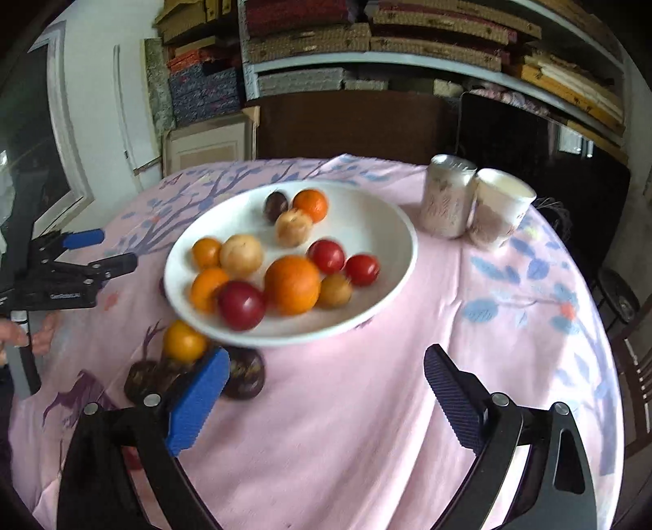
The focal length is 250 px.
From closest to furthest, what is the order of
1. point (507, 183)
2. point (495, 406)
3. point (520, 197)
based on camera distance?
point (495, 406) < point (520, 197) < point (507, 183)

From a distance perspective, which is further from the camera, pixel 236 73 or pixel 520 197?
pixel 236 73

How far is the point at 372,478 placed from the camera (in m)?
0.116

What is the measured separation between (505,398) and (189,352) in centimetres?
19.6

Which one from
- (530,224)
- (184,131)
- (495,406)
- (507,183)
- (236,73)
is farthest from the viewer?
(184,131)

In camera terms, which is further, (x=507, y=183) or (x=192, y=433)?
(x=507, y=183)

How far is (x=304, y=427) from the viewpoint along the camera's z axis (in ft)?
0.479

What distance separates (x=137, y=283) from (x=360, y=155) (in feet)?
3.159

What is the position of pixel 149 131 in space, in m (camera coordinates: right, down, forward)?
(-1.034, -0.857, 0.996)

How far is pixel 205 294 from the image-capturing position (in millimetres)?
190

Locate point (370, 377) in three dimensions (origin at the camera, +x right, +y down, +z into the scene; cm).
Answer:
(3.1, 7.1, 17.0)

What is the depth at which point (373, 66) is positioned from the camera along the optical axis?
79.3 centimetres

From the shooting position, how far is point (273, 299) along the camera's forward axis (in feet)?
0.594

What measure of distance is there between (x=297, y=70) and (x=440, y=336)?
1.186 m

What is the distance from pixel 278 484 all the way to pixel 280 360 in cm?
9.5

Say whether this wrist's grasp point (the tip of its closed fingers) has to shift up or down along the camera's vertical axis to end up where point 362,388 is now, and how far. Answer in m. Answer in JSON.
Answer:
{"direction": "down", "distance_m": 0.041}

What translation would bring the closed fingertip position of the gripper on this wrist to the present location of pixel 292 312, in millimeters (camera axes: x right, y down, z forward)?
(-27, -12, 52)

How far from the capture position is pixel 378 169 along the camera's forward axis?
1.429 feet

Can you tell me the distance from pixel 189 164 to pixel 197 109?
355 millimetres

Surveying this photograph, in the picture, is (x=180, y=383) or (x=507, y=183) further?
(x=507, y=183)

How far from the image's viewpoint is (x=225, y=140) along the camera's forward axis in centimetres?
101.3

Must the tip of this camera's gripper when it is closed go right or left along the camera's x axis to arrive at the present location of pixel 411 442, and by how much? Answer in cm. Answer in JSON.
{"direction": "right", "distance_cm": 5.3}

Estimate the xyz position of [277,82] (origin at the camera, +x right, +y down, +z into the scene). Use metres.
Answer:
(-0.229, -0.901, 0.878)

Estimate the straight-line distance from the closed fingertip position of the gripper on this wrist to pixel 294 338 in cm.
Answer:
3.5

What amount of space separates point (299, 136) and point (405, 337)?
1.055m

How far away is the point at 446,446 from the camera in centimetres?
12.3

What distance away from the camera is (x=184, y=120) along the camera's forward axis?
1113mm
